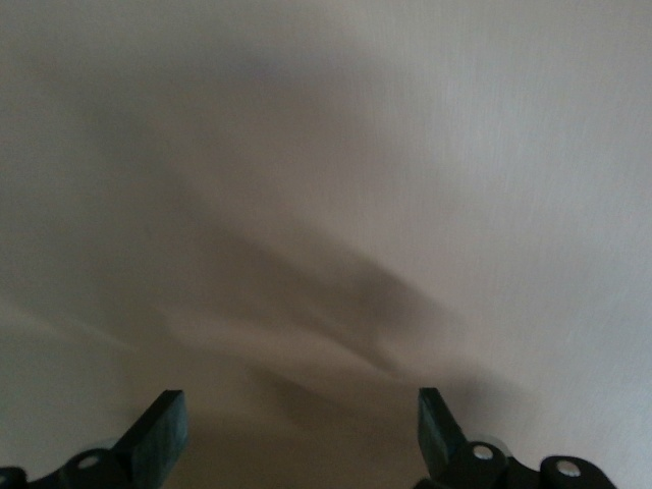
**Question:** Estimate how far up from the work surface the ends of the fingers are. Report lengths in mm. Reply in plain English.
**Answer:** To bring its tips level with the work surface, the hand must descend 16 millimetres.

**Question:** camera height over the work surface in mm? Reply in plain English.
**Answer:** The camera is 145 millimetres above the work surface.

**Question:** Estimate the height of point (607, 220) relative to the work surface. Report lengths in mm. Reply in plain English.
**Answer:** Relative to the work surface, the height of point (607, 220) is 0 millimetres.

